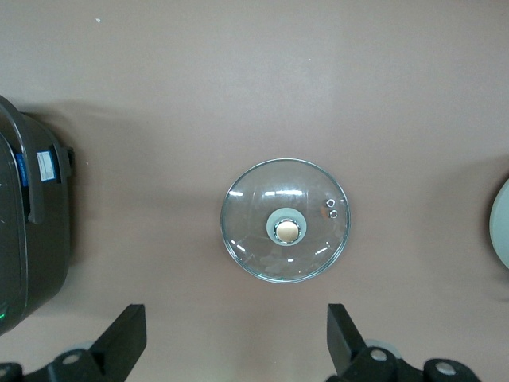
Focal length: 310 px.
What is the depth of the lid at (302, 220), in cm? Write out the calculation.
True size ~ 23.7 cm
Opposite edges: (221, 220), (349, 220)
Size in pixels = 349 - 221 = 128 px
Depth = focal length * true size / size in pixels = 310 * 23.7 / 128 = 57.4 cm
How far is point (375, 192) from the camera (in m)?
0.56
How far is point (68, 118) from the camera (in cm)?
54.5
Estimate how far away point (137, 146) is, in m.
0.55
